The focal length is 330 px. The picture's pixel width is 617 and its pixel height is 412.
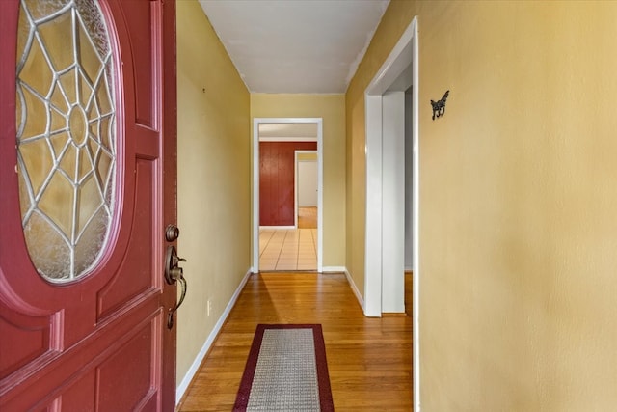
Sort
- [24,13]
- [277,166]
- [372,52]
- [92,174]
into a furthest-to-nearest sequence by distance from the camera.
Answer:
[277,166], [372,52], [92,174], [24,13]

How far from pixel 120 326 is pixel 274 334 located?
74.8 inches

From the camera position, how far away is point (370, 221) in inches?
112

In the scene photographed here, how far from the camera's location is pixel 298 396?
5.86ft

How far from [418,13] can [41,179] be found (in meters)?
1.61

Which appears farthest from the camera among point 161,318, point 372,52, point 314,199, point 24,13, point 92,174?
point 314,199

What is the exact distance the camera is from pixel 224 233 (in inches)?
107

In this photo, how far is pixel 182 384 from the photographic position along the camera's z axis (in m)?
1.76

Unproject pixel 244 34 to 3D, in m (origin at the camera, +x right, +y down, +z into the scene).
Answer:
(-0.49, -1.31, 2.49)

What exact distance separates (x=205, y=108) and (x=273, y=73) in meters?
1.45

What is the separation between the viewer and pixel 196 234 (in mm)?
1963

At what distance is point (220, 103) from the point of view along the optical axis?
8.61 ft

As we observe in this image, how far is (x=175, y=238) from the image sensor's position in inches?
39.2

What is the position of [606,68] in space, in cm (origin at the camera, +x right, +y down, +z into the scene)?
(55, -25, 59)

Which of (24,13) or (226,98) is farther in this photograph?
(226,98)

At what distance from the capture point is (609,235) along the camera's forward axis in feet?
1.97

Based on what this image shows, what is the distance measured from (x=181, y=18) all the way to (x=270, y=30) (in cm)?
84

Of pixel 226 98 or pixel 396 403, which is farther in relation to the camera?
pixel 226 98

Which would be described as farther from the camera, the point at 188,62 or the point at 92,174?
the point at 188,62

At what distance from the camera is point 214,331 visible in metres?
2.41

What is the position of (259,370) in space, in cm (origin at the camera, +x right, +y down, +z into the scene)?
(-30, 102, 203)

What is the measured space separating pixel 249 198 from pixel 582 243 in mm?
3688

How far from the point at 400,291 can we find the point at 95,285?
2.71 metres
